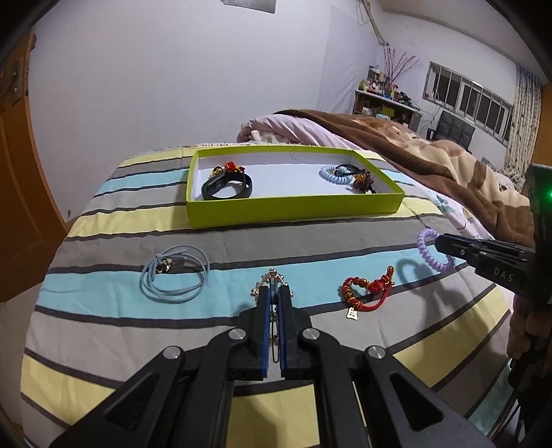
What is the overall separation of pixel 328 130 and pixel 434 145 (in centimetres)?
49.2

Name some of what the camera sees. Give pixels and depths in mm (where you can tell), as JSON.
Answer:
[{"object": "pale blue spiral tie", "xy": [333, 174]}, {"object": "green box", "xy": [293, 207], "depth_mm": 217}, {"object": "black band", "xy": [228, 186]}, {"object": "red charm", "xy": [233, 168], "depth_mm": 261}, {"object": "silver chain bracelet", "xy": [271, 277]}, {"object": "blue cord", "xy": [176, 276]}]

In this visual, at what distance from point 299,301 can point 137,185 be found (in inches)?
10.98

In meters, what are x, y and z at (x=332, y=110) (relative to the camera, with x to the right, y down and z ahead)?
(0.596, -1.272, 1.794)

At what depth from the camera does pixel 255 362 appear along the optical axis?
0.07 m

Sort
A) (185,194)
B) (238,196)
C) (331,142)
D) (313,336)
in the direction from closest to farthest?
(313,336)
(238,196)
(185,194)
(331,142)

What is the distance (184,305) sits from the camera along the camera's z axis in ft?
0.48

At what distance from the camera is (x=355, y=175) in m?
0.29

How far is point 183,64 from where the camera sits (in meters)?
0.78

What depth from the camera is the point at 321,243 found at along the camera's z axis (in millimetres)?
210

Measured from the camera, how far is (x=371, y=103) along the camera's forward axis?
6.397 feet

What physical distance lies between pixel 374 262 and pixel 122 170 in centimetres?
42.2

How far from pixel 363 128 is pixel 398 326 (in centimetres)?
74.7

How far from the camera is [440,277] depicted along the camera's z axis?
187mm

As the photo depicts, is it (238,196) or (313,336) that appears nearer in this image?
(313,336)

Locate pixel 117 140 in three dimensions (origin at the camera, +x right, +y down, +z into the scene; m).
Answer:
(-0.821, -0.508, 0.811)

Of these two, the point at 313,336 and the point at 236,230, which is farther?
the point at 236,230

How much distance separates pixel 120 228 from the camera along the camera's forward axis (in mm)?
196
